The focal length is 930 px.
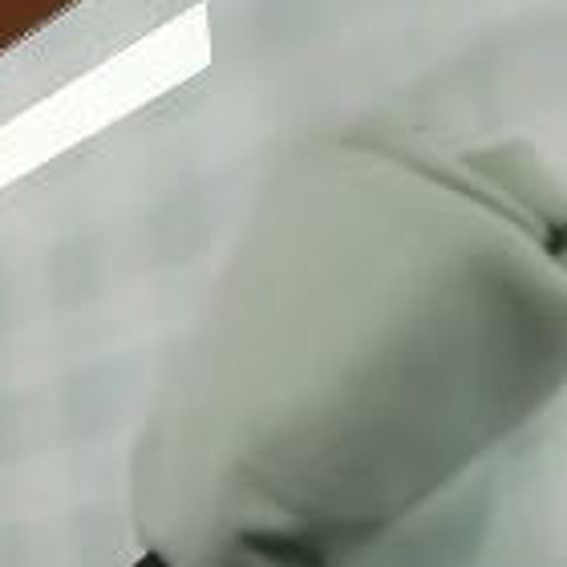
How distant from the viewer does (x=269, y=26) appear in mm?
485

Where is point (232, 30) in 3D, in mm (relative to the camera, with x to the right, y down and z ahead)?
(-27, -131, 497)

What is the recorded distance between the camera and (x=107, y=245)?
0.534m

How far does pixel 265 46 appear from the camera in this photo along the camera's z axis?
48.5 centimetres

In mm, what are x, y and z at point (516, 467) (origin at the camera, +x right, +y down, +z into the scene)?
(97, 77, 389)

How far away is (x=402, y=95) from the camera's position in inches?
17.24

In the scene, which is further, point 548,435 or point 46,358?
point 46,358

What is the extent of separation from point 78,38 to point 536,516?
377 millimetres

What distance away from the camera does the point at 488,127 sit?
41.3 centimetres

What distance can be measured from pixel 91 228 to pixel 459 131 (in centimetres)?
22.7

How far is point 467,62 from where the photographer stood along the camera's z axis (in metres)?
0.421

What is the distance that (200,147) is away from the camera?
50.2 centimetres

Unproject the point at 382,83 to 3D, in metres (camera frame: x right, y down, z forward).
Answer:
(0.045, -0.092, 0.444)

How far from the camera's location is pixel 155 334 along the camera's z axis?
50.6 cm

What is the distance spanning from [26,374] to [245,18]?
24.6cm

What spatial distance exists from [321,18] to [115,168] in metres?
0.148

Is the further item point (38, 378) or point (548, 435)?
point (38, 378)

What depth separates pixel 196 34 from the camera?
51.1 centimetres

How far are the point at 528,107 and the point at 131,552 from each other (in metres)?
0.304

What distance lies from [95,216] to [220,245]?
0.314 ft
